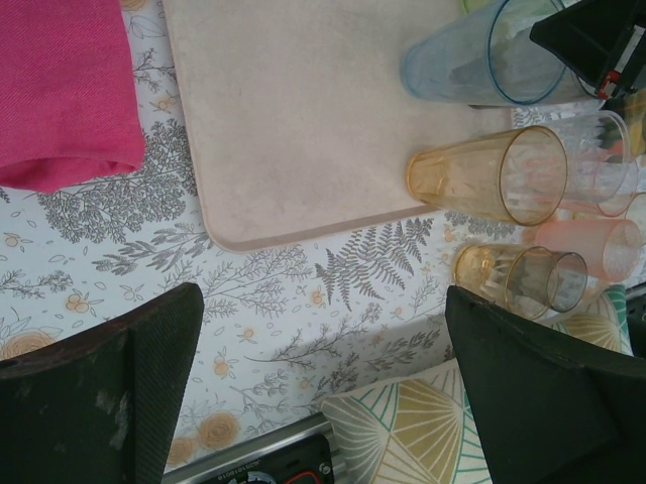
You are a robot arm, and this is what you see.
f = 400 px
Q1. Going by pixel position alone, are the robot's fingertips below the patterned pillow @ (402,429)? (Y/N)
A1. N.

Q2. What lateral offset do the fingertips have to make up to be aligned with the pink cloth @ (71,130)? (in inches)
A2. Maybe 7.1 in left.

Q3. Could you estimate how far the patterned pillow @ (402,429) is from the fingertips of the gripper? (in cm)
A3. 27.1 cm, roughly.

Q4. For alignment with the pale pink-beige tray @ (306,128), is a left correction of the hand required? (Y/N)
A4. Y

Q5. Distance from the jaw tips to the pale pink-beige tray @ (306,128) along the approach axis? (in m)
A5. Still 0.250 m.

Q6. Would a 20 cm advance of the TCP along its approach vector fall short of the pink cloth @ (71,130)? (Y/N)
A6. N

